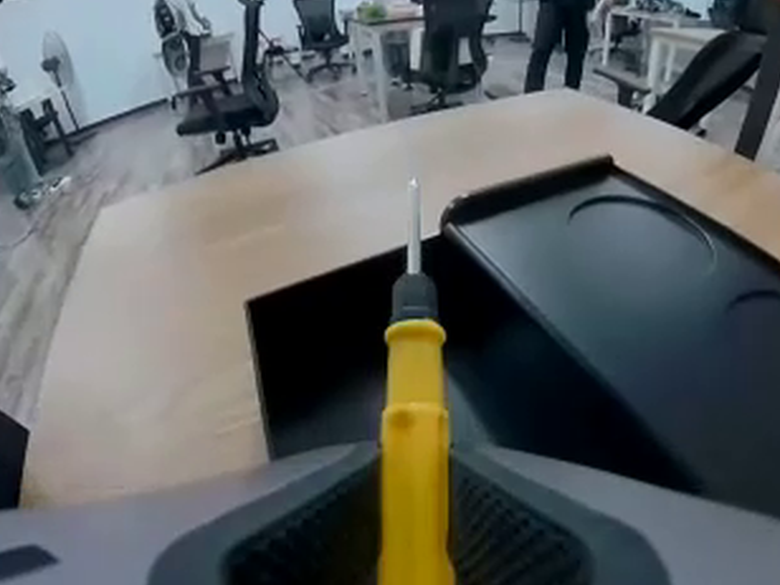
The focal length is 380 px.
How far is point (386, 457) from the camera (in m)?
0.10
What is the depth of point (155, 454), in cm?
18.1
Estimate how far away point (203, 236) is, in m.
0.36
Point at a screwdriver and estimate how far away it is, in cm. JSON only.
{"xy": [403, 550], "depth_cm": 9.4}
